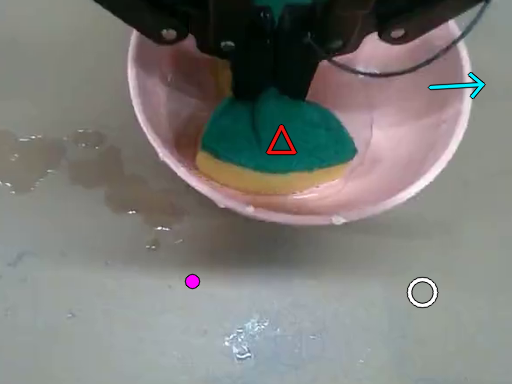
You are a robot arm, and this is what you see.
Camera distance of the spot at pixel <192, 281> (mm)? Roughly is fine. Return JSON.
{"result_mm": 161}
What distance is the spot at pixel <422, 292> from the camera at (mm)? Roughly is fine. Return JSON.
{"result_mm": 166}
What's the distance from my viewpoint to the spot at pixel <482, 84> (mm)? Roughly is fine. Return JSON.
{"result_mm": 201}
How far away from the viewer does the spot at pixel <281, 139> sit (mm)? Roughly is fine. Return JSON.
{"result_mm": 137}
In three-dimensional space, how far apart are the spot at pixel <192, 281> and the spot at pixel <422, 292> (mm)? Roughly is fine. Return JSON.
{"result_mm": 111}
